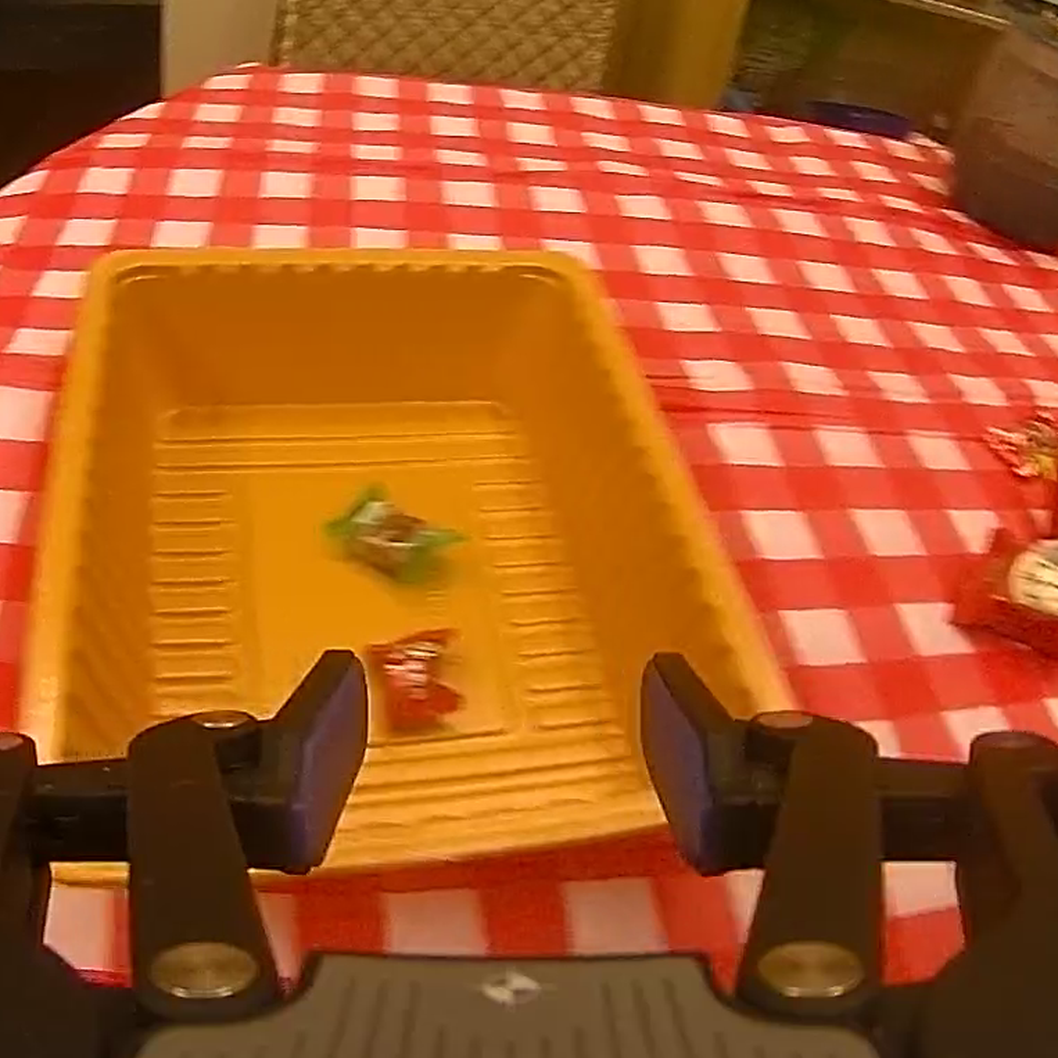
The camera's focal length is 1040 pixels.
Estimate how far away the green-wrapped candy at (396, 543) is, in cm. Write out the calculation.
Actual size ≈ 4.7 cm
Edge pixels: (343, 511), (445, 572)
Apparent size = √((445 - 343)² + (572 - 511)²) = 119 px
Distance = focal length × actual size / apparent size = 1040 × 4.7 / 119 = 41.1 cm
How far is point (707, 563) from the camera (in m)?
0.33
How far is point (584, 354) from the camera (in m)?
0.42
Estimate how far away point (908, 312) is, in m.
0.61
